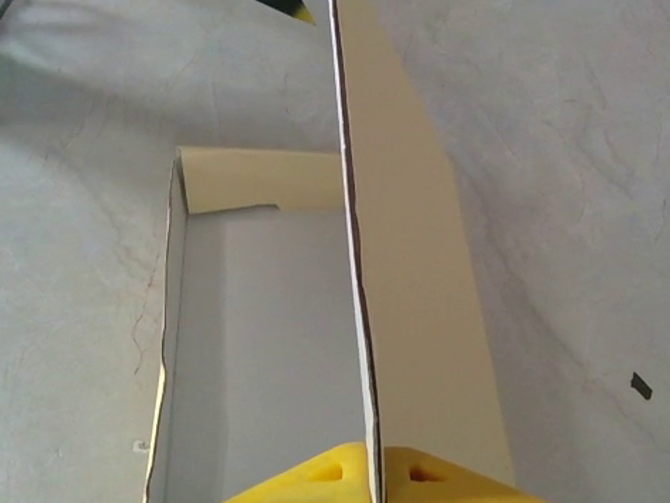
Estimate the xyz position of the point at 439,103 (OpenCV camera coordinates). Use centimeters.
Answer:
(8.1, -11.4, 43.0)

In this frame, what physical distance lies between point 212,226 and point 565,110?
0.297 meters

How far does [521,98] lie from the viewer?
44.5cm

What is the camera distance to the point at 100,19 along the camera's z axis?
17.50 inches

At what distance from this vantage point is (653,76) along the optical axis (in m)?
0.488

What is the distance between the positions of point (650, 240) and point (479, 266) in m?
0.131

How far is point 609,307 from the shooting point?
0.331 meters

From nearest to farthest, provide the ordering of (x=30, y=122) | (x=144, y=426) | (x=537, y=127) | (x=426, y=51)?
(x=144, y=426), (x=30, y=122), (x=537, y=127), (x=426, y=51)

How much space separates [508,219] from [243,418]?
0.212 meters

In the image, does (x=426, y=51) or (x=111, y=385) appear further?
(x=426, y=51)

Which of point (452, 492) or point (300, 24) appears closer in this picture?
point (452, 492)

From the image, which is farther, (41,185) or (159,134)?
(159,134)

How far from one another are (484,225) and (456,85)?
14.4 centimetres

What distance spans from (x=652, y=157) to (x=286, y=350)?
1.071 ft

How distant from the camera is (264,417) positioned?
0.271 meters

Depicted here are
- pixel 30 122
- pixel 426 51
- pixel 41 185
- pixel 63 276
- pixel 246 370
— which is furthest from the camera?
pixel 426 51

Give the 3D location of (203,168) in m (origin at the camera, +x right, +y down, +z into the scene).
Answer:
(-0.074, -0.047, 0.324)

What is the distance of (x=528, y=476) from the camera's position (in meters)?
0.265

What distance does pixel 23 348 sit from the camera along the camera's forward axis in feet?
0.920

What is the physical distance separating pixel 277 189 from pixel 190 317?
0.093m

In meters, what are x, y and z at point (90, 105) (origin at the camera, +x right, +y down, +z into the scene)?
(-0.163, -0.097, 0.386)

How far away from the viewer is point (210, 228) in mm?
336

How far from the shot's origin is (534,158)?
404 mm
